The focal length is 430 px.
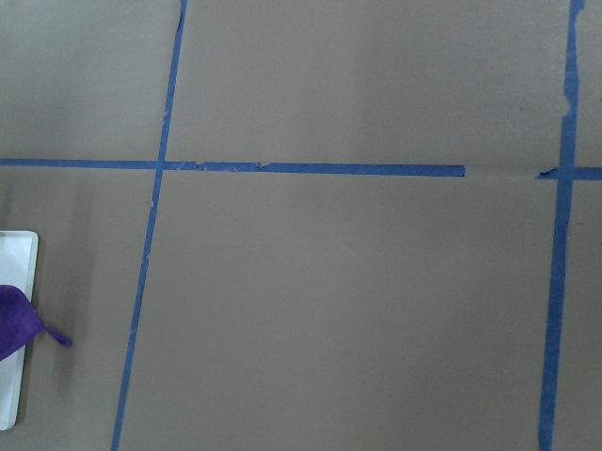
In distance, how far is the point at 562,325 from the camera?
317mm

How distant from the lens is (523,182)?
34.1 cm

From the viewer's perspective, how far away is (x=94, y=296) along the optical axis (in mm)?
505

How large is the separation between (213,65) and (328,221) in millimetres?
227

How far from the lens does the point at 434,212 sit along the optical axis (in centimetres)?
36.5

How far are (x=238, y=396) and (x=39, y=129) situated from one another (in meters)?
0.45

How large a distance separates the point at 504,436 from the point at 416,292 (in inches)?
4.79

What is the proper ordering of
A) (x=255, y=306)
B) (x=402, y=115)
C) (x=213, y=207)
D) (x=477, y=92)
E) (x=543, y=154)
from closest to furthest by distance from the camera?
1. (x=543, y=154)
2. (x=477, y=92)
3. (x=402, y=115)
4. (x=255, y=306)
5. (x=213, y=207)

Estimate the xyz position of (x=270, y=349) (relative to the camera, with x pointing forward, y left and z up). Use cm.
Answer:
(40.7, 3.0, -11.8)

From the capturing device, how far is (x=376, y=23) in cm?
41.0

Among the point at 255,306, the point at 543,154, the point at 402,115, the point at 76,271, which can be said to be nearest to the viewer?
the point at 543,154

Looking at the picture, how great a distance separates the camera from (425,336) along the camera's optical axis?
1.159 feet

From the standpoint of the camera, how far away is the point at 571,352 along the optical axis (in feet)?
1.02

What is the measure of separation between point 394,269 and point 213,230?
192 millimetres

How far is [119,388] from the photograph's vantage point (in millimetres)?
471

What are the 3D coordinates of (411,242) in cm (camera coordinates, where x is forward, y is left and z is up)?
(36.8, -9.3, -1.6)

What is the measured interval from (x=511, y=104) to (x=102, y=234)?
1.476ft

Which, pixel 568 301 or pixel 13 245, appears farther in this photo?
pixel 13 245

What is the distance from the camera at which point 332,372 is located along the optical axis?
38.0 cm

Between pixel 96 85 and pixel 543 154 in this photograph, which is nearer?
pixel 543 154

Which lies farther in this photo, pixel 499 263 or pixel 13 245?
pixel 13 245

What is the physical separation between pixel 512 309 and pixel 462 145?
0.451ft

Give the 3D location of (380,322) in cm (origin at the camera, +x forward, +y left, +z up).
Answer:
(37.0, -6.7, -8.4)
